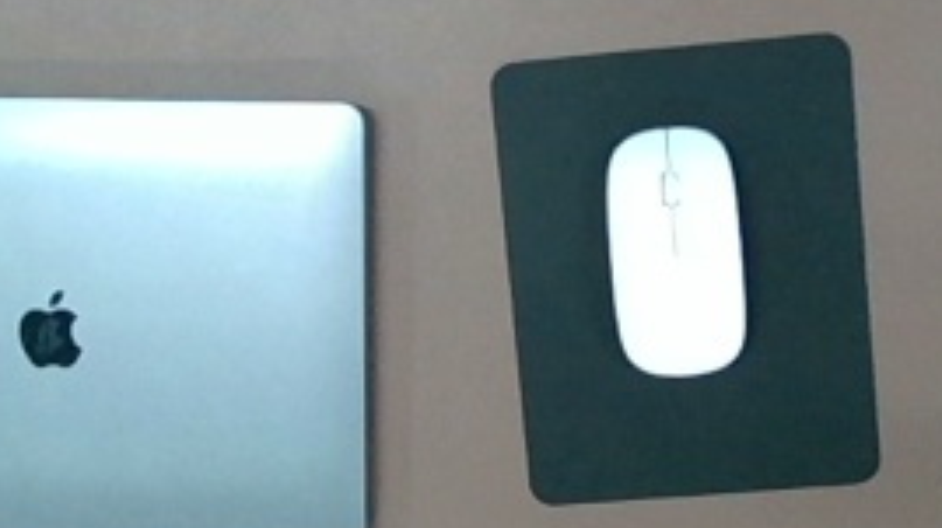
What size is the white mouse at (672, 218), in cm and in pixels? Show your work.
Physical size ≈ 11.2 cm
Edge pixels: (665, 127), (686, 374)
Apparent size = sqrt((686 - 665)^2 + (374 - 127)^2) = 248 px
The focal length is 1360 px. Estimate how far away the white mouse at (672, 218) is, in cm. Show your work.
Depth = focal length * physical size / apparent size = 1360 * 11.2 / 248 = 61.4 cm
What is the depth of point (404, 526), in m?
0.647
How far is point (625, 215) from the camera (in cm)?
60.7
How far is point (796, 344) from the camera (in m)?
0.628
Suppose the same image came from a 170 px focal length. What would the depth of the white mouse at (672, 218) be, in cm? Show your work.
Depth = focal length * physical size / apparent size = 170 * 11.2 / 248 = 7.7 cm
